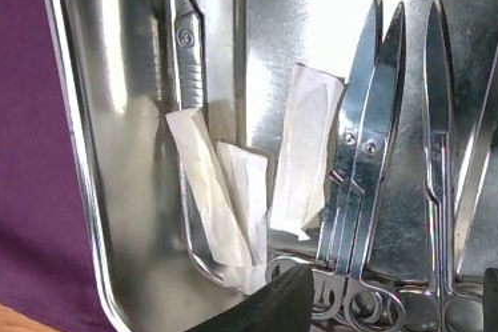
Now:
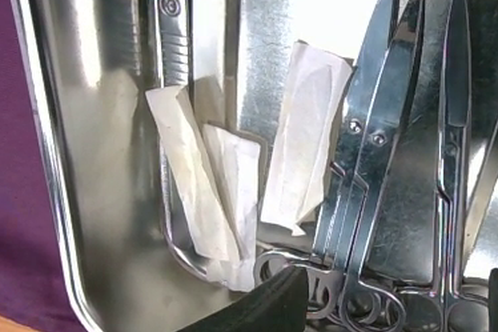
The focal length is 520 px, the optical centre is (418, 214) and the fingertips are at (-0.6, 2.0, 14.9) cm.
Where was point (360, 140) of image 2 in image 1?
[354, 150]
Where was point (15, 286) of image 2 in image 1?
[53, 295]
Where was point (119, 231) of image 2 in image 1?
[144, 240]
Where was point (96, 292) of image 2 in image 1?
[124, 296]
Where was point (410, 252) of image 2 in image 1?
[406, 253]
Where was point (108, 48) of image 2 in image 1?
[133, 77]
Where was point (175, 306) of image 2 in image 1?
[194, 309]
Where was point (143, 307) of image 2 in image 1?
[165, 310]
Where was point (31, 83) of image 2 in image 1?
[68, 108]
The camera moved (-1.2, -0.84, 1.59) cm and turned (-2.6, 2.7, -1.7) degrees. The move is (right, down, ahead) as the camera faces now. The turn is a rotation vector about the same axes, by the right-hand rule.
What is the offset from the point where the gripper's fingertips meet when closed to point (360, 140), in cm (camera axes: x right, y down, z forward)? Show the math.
In image 1: (354, 150)
Lens distortion: small
Without the rotation = (354, 150) rotated by (2.6, -2.7, 1.7) degrees = (331, 123)
Shift in x = 331 - 360 = -29 px
Pixels from centre = 331 - 418 = -87 px
Depth = (focal length * move right - pixels from centre * move ahead) / shift = (520 * (-1.2) - (-87) * 1.59) / (-29) = (-624 - (-138.33)) / (-29) = -485.67 / (-29) = 16.7 cm
Right of the camera = (x - centre x) * depth / focal length = (360 - 418) * 16.7 / 520 = -1.9 cm
Down from the camera = (y - centre y) * depth / focal length = (140 - 214) * 16.7 / 520 = -2.4 cm
From the fingertips = (right, down, depth) - fingertips = (-1.9, -2.4, 16.7) - (-0.6, 2.0, 14.9) = (-1.3, -4.4, 1.8) cm
Between the fingers? no
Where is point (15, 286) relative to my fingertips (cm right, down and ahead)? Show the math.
In image 1: (53, 295)
Lens distortion: small
Without the rotation = (53, 295) rotated by (2.6, -2.7, 1.7) degrees = (15, 262)
Shift in y = 262 - 286 = -24 px
Pixels from centre = 262 - 214 = 48 px
Depth = (focal length * move down - pixels from centre * move ahead) / shift = (520 * (-0.84) - 48 * 1.59) / (-24) = (-436.8 - 76.32) / (-24) = -513.12 / (-24) = 21.4 cm
Right of the camera: about -16.8 cm
Down from the camera: about 3.0 cm
From the fingertips = (right, down, depth) - fingertips = (-16.8, 3.0, 21.4) - (-0.6, 2.0, 14.9) = (-16.2, 1.0, 6.5) cm
Between the fingers? no
